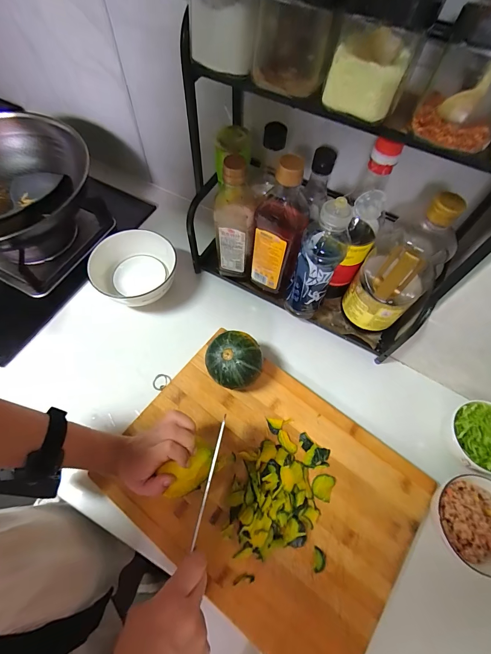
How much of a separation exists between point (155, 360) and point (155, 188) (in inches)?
16.28

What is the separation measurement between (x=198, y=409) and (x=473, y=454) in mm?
410

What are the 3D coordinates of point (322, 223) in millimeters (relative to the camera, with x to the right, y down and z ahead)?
(102, -136, 415)

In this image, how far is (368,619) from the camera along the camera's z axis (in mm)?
386

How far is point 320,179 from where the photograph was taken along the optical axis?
476 millimetres

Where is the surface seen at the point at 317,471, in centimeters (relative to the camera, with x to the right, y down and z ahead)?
(10.5, 21.4, 45.9)

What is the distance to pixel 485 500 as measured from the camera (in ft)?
1.421

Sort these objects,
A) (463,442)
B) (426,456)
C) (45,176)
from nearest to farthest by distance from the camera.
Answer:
(463,442), (426,456), (45,176)

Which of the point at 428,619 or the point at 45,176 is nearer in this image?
the point at 428,619

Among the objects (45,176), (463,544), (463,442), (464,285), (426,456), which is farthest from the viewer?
(45,176)

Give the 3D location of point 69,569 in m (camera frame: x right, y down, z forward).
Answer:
(-0.206, 0.285, 0.364)

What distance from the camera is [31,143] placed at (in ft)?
1.998

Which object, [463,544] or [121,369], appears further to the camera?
[121,369]

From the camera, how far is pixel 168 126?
0.785 metres

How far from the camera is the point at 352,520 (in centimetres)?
43.5

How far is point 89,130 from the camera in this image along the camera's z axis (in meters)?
0.706

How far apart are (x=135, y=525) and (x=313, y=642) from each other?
0.263 meters

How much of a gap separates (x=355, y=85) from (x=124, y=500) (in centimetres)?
56.1

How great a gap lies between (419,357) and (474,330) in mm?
109

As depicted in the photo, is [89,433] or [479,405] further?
[479,405]

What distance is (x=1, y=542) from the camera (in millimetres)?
322

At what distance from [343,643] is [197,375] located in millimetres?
390

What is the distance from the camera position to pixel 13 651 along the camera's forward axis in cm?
25.6
